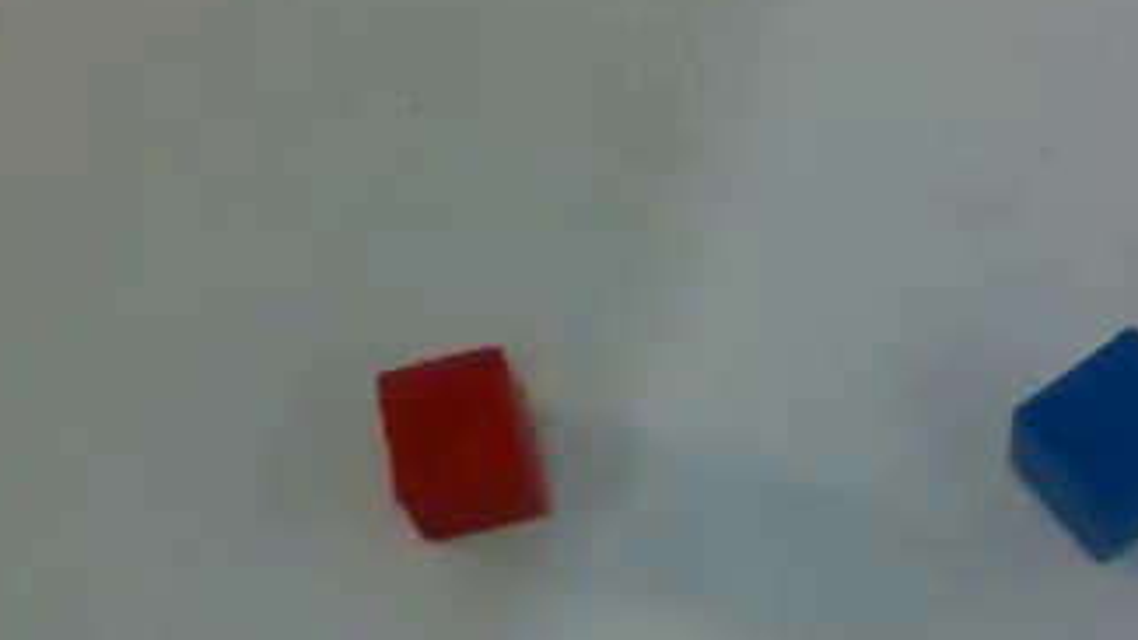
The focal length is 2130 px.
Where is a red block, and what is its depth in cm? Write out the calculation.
Pixel: (456, 417)
Opposite edges: (439, 357), (480, 531)
Size in the image = √((480 - 439)² + (531 - 357)²) = 179 px
Real size ≈ 3.8 cm
Distance from the camera = focal length · real size / size in the image = 2130 · 3.8 / 179 = 45.2 cm
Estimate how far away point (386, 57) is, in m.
0.51
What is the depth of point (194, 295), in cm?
50.4
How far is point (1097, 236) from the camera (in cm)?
45.1
